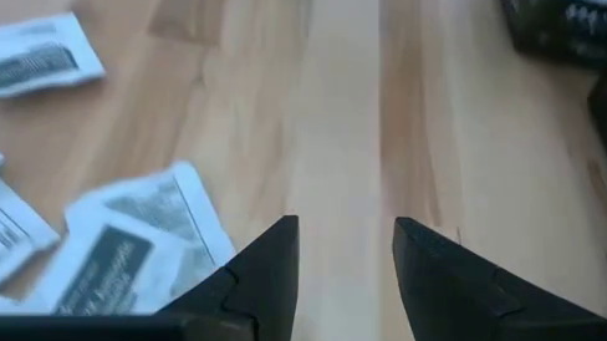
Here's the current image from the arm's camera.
**Question:** does the gripper need to shift left to line up with the white packet at [27, 56]
Write 1 for yes and 0 for no.
**Answer:** 1

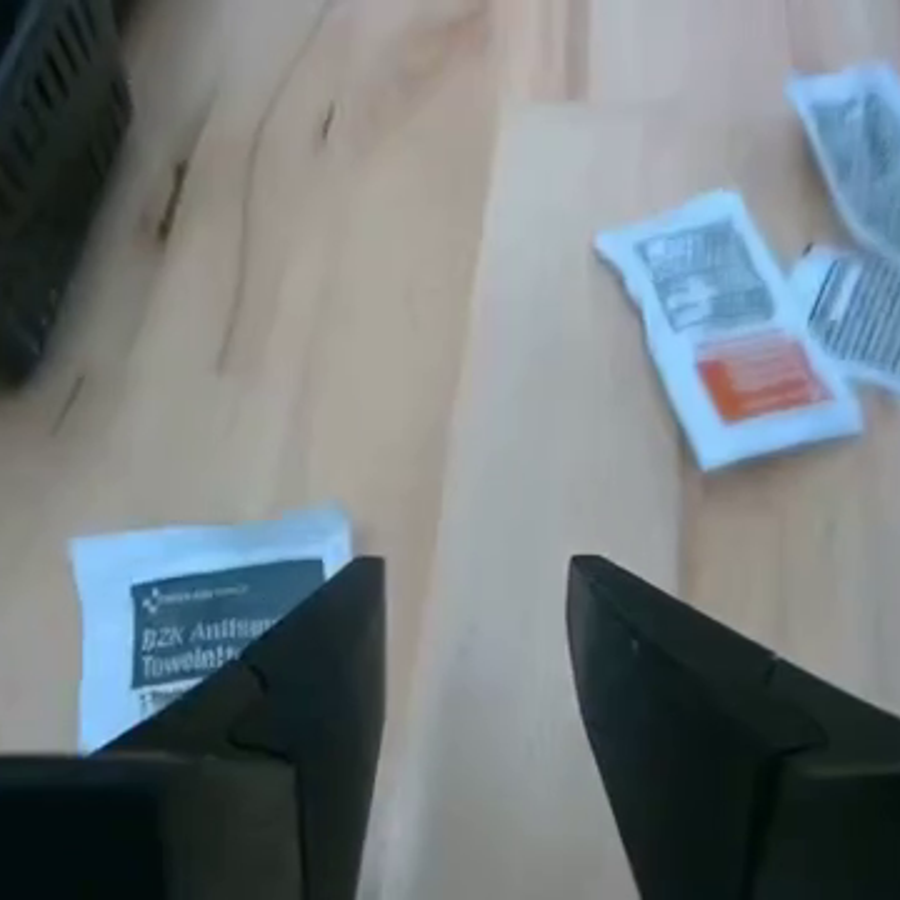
**Question:** does the gripper need to shift left to line up with the white packet at [761, 396]
Write 1 for yes and 0 for no.
**Answer:** 0

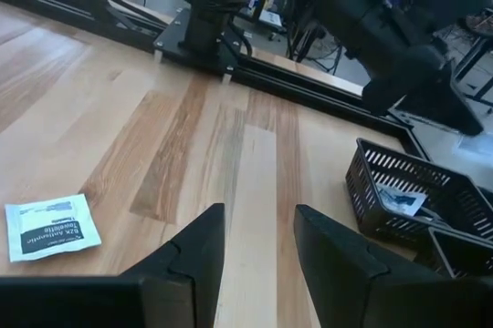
**Question:** does the gripper need to shift left to line up with the dark blue-grey label at [54, 235]
Write 1 for yes and 0 for no.
**Answer:** 1

